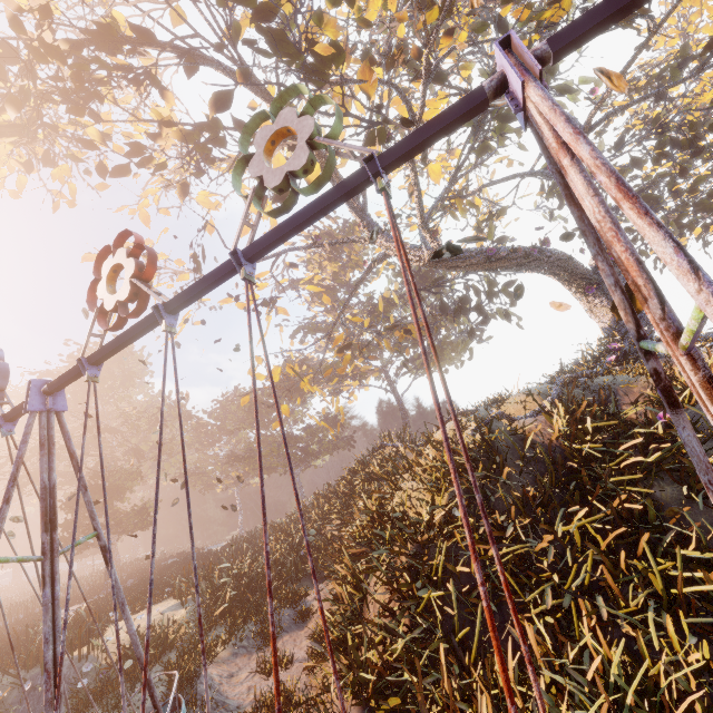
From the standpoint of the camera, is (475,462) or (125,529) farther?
(125,529)

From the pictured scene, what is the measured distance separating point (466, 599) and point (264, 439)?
4293cm

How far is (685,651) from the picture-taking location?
506 centimetres

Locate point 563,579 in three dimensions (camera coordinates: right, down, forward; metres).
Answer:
(3.77, 4.08, 6.50)

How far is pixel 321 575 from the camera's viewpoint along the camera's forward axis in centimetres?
1609

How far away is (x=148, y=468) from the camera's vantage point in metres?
47.7

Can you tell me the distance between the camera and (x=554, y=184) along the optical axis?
2516 centimetres

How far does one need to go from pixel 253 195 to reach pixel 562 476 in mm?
7378

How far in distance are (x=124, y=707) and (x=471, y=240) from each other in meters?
5.40

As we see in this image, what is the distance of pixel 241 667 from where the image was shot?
33.6 feet

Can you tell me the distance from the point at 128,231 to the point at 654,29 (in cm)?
1974

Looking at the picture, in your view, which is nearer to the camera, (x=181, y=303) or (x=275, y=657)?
(x=275, y=657)

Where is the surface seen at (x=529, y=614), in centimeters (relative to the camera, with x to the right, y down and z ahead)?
(302, 450, 621)

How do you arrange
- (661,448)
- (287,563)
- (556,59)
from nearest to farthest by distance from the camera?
(556,59) < (661,448) < (287,563)

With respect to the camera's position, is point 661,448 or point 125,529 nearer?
point 661,448

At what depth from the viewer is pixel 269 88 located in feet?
51.8

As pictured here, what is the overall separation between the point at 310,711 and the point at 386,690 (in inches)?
53.6

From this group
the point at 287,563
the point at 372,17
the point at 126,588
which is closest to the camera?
the point at 372,17

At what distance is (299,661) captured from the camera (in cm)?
952

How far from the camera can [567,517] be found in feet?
23.0

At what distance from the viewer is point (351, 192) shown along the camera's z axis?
2779mm

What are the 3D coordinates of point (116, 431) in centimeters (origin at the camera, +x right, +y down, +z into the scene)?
(-2610, 817, 3875)

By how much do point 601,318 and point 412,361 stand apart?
109 ft
